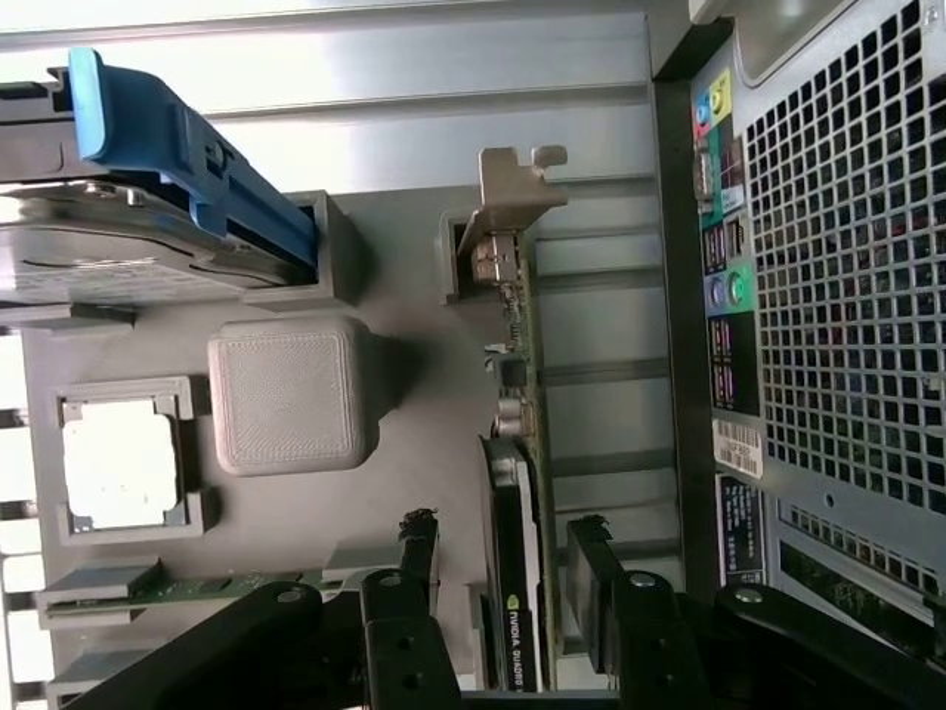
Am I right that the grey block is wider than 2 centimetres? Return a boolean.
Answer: True
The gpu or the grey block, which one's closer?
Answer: The grey block
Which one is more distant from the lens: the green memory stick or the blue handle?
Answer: The green memory stick
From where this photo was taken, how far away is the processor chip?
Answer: Approximately 22.7 centimetres
